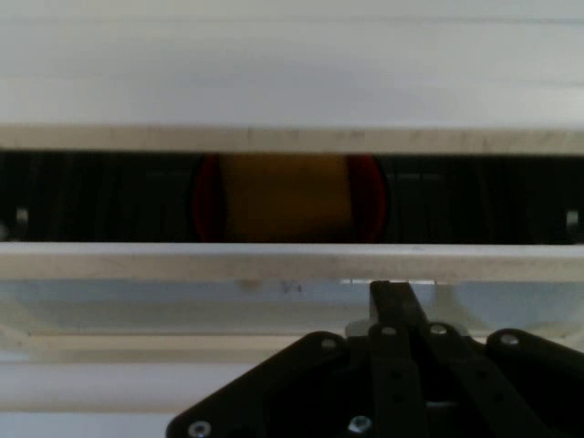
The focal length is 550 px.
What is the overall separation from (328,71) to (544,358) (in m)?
0.127

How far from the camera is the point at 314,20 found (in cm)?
21.7

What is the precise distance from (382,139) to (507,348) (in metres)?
0.095

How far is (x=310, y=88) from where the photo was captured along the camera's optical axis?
8.08 inches

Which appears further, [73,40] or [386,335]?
[73,40]

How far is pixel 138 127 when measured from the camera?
7.83 inches

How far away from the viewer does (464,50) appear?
0.212m

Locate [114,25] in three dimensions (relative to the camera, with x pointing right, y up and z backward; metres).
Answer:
(-0.069, 0.075, -0.215)

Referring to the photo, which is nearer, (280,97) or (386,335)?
(386,335)

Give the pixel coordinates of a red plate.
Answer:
(367, 195)

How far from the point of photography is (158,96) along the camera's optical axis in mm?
203

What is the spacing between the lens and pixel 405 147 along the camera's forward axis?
8.10 inches

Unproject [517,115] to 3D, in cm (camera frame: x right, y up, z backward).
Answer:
(8.2, 3.7, -20.2)

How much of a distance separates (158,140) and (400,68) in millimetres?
94

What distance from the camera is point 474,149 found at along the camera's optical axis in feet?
0.678

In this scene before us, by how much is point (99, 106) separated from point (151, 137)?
0.85 inches

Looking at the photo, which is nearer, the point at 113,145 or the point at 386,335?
the point at 386,335

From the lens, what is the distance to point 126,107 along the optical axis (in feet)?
0.660
